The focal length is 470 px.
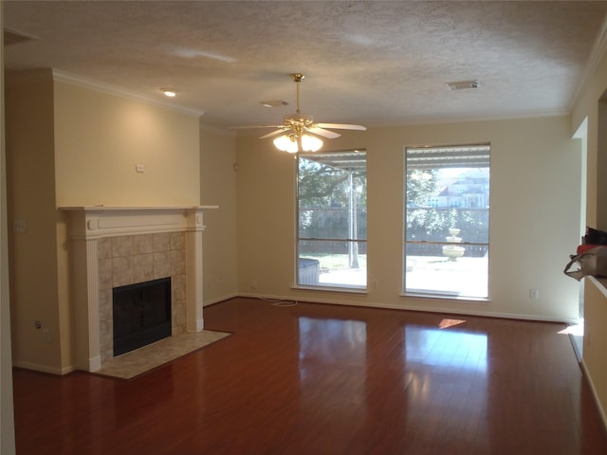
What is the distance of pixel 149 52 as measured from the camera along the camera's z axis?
3.43m

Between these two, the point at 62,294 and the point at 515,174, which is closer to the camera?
the point at 62,294

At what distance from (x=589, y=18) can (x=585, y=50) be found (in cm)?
65

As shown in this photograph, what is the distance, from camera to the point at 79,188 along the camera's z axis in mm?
4145

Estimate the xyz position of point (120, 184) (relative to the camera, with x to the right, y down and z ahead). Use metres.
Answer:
(-1.77, -0.42, 4.55)

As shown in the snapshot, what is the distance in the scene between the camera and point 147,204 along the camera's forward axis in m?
4.84

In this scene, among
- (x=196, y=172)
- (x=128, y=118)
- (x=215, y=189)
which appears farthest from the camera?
(x=215, y=189)

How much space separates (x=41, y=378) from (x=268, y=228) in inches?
154

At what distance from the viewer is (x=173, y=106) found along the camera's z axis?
16.9ft

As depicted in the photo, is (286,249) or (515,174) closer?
(515,174)

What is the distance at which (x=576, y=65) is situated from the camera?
375 centimetres

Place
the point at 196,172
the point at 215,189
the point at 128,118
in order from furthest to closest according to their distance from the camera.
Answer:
the point at 215,189 → the point at 196,172 → the point at 128,118

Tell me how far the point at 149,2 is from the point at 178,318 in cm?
351

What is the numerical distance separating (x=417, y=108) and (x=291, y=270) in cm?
306

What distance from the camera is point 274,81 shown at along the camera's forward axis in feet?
13.6

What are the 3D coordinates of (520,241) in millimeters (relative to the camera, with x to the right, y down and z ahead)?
(2709, 172, 5867)

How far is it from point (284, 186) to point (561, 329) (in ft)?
13.5

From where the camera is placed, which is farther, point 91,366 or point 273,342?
point 273,342

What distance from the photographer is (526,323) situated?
18.7 ft

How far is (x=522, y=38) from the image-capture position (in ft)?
10.3

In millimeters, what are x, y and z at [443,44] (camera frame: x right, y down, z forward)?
(971, -1273, 3256)

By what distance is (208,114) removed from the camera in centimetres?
572

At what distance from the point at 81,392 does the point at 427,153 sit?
16.1ft
